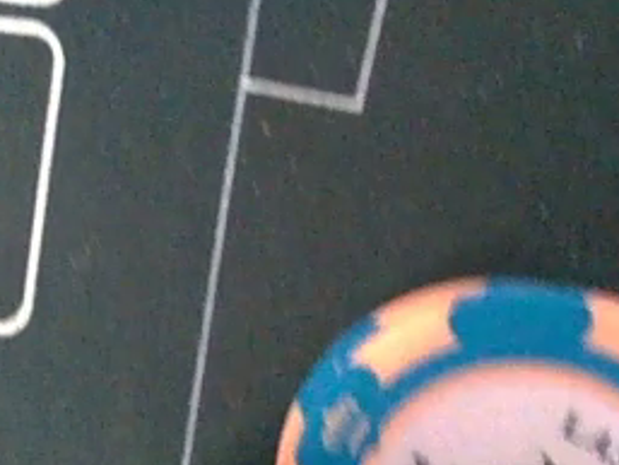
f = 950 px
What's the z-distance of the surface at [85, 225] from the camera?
9.7 cm
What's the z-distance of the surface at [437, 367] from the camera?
8.0 cm
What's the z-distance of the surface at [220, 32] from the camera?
9.3 cm
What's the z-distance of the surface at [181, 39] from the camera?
9.4 cm
